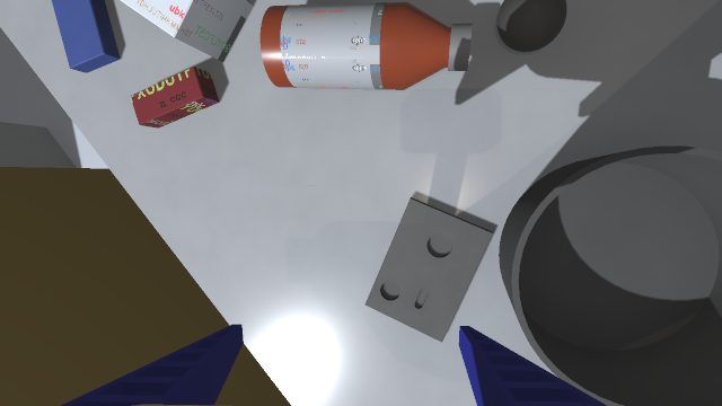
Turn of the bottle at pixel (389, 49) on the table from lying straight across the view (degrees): 4°
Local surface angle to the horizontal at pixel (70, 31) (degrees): 0°
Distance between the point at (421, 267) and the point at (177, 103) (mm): 244 mm
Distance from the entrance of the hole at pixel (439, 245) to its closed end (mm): 4 mm
